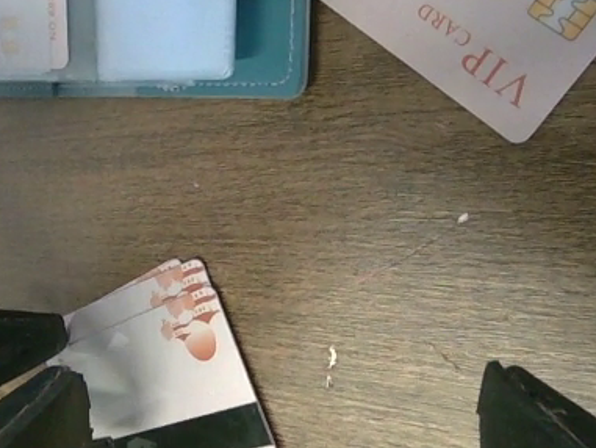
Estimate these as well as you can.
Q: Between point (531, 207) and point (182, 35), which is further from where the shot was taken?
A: Point (182, 35).
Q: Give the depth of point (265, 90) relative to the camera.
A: 15.4cm.
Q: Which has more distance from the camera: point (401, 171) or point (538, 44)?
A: Point (401, 171).
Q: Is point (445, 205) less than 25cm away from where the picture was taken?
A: Yes.
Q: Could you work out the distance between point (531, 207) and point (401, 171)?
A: 3.0cm.
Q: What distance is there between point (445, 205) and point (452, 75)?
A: 2.9cm.
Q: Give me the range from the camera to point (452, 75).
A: 13.4cm.
